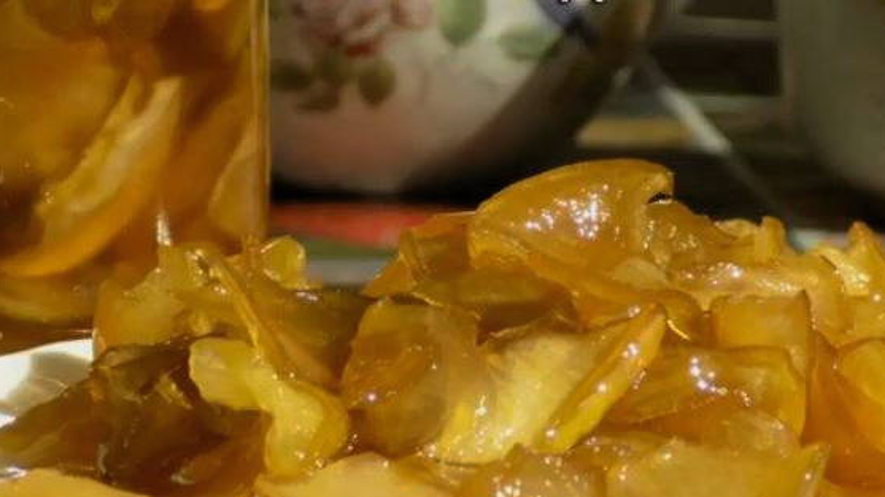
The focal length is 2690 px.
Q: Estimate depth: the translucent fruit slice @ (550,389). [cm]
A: 42.4 cm.
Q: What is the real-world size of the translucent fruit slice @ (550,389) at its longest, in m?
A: 0.042 m.
